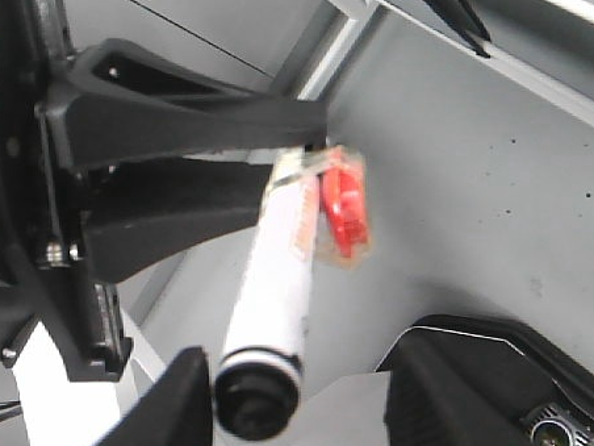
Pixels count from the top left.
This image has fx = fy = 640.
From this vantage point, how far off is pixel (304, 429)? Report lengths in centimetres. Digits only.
76.7
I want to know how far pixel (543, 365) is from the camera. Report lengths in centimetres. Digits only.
98.1
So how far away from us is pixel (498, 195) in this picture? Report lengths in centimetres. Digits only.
109.7
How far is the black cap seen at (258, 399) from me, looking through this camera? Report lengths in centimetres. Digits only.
10.9
